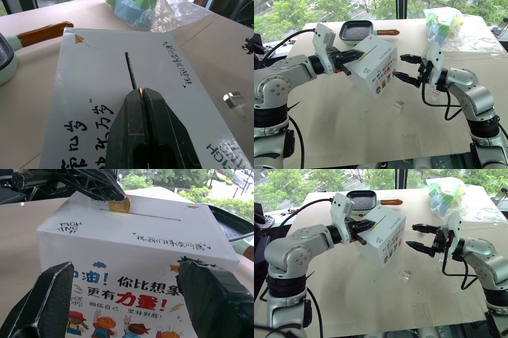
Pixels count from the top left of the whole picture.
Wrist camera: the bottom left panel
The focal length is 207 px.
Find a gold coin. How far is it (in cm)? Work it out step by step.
Pixel: (120, 205)
Edges: (108, 205), (130, 205)
Size in pixels = 130 - 108 = 22 px
Actual size ≈ 2.3 cm
Depth = focal length * actual size / size in pixels = 207 * 2.3 / 22 = 21.6 cm
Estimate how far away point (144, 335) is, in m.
0.21
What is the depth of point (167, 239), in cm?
16.9
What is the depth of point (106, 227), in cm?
18.0
